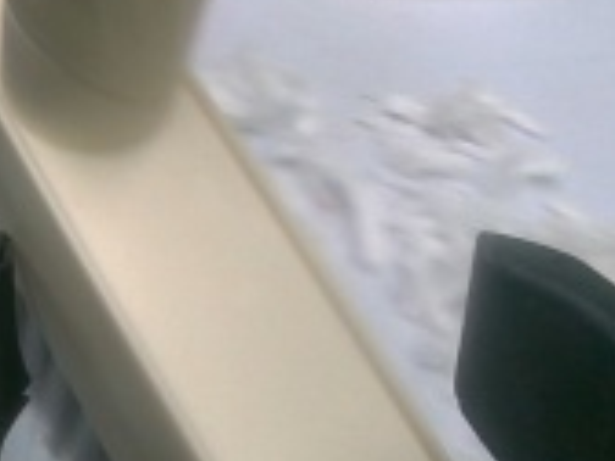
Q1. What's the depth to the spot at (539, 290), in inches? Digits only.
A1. 3.6

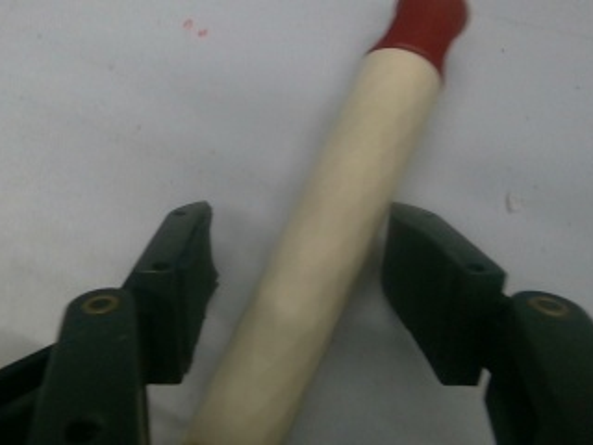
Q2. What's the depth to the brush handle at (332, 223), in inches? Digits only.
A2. 4.0

